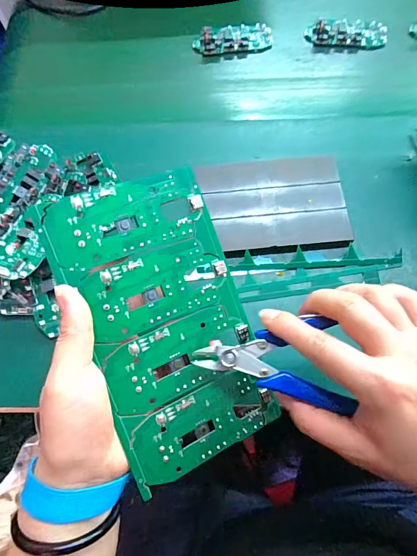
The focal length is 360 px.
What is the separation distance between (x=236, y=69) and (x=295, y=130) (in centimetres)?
11.4

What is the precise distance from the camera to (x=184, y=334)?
0.794ft

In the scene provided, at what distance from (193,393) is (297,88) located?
0.367 metres

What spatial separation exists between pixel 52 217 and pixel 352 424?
216mm

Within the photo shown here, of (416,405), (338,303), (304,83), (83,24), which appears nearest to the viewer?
(416,405)

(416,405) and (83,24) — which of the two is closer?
(416,405)

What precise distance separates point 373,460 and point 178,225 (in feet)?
0.597

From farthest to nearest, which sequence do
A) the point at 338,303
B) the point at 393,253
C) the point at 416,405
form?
the point at 393,253, the point at 338,303, the point at 416,405

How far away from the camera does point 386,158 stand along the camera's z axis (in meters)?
0.377

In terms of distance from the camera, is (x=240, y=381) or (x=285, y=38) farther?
(x=285, y=38)

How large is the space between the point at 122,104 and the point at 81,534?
40.8 centimetres

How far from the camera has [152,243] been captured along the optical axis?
23.8 cm

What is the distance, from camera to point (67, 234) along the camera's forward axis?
0.218 meters

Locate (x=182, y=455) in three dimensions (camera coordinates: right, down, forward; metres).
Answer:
(-0.017, 0.115, 0.235)

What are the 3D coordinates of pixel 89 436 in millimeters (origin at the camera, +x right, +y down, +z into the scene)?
(-64, 85, 195)

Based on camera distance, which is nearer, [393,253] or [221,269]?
[221,269]

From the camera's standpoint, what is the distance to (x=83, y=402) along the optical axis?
0.637ft

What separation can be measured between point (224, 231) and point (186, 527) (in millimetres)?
339

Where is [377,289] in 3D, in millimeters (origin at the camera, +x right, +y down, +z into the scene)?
(104, 7, 222)

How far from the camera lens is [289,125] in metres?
0.399

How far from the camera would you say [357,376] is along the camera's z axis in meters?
0.192

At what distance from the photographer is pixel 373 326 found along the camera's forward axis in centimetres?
20.3

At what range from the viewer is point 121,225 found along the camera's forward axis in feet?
0.759
